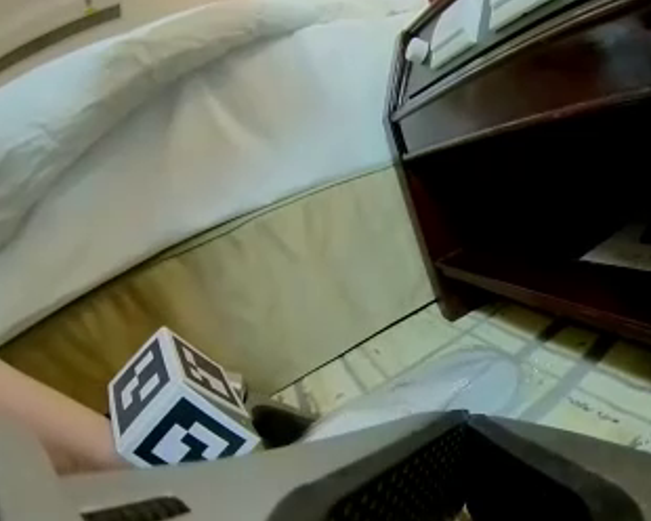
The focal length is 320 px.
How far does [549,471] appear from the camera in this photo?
0.181 ft

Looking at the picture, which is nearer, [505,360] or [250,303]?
[505,360]

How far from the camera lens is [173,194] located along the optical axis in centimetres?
48.2

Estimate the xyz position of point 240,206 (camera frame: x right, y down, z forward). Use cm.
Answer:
(-13.0, -7.9, 50.6)

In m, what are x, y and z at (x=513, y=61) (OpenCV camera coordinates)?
(0.147, -0.177, 0.210)

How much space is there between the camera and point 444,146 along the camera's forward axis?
35.9 centimetres

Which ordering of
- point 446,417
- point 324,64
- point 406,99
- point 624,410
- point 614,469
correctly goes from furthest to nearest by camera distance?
point 324,64 > point 406,99 > point 624,410 > point 446,417 > point 614,469

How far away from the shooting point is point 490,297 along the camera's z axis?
1.747 ft

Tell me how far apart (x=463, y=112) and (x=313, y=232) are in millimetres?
304

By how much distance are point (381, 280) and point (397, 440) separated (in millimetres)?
492

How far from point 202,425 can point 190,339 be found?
34.7cm

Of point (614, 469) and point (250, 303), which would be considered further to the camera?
point (250, 303)

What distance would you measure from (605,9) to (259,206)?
19.17 inches

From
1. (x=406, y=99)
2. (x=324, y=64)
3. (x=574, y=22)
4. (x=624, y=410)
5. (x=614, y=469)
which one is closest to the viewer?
(x=614, y=469)

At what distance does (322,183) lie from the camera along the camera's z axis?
1.729 ft

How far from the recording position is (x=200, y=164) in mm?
485

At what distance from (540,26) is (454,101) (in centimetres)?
13.7

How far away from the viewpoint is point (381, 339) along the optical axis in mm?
588

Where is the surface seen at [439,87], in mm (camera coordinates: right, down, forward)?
(120, -206, 326)

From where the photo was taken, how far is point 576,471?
0.051 metres

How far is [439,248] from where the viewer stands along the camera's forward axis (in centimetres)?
51.7

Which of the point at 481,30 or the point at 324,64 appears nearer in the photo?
the point at 481,30

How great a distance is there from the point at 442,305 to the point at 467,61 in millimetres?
409
